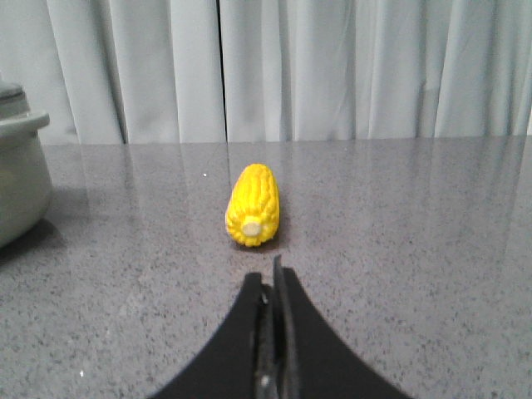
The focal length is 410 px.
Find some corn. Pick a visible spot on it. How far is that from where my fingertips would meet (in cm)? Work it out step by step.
Where the fingertips would meet: pixel (273, 302), depth ~ 11.7 cm
Corn: pixel (252, 214), depth ~ 36.2 cm
Ahead = object depth - fingertip depth = 36.2 - 11.7 = 24.5 cm
Right of the fingertips ~ -1.3 cm
Down from the fingertips ~ -1.0 cm
Straight-line distance = sqrt(ahead**2 + right**2 + down**2) = sqrt(24.5**2 + (-1.3)**2 + (-1.0)**2) = 24.6 cm
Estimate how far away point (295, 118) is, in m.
0.769
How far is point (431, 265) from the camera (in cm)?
34.2
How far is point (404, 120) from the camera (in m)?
0.760
